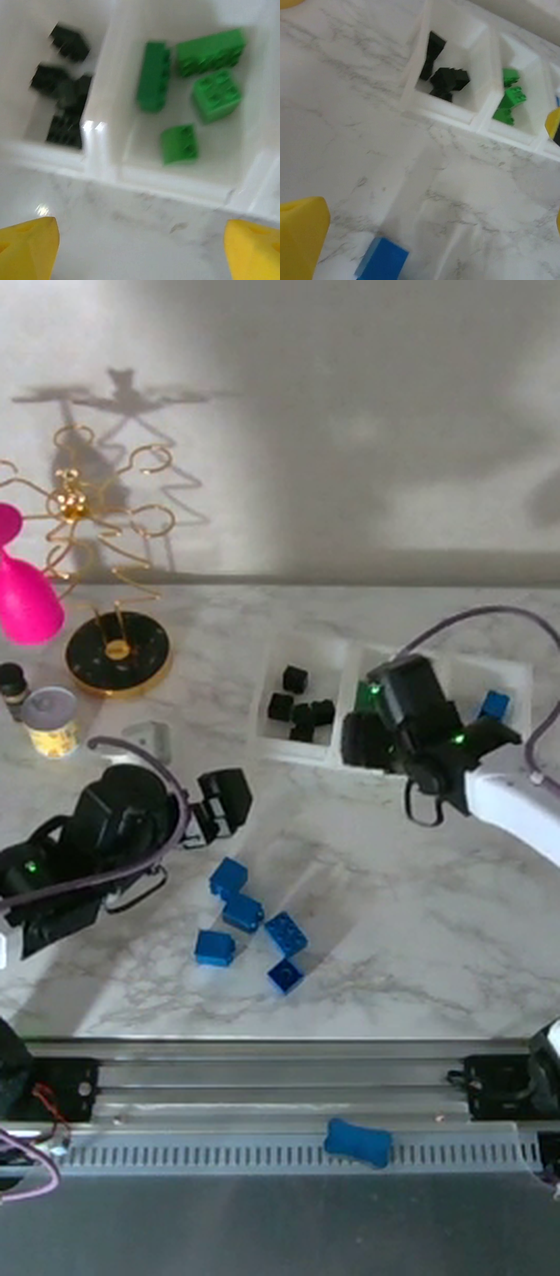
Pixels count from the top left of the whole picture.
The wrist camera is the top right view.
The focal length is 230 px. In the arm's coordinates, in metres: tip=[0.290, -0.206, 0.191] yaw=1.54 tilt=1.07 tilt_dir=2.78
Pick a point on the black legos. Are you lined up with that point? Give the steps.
Black legos: pixel (444, 79)
Where the gripper would land if lowered straight down: (354, 233)
Offset right in the picture ≈ 0.083 m
Offset up in the picture ≈ 0.215 m
Picture right, in the arm's axes = (cos(yaw), sin(yaw)) = (cos(1.54), sin(1.54)) = (0.031, 1.000)
Picture up, in the arm's axes = (-sin(yaw), cos(yaw)) = (-1.000, 0.031)
Move = offset right × picture right + offset up × picture up = 0.083 × (0.031, 1.000) + 0.215 × (-1.000, 0.031) = (-0.212, 0.090) m
Goal = tip + move = (0.290, -0.206) + (-0.212, 0.090) = (0.078, -0.116) m
Distance to move = √((-0.212)² + 0.090²) = 0.230 m
Lined up (within 0.02 m)? 0.230 ≥ 0.02, so no
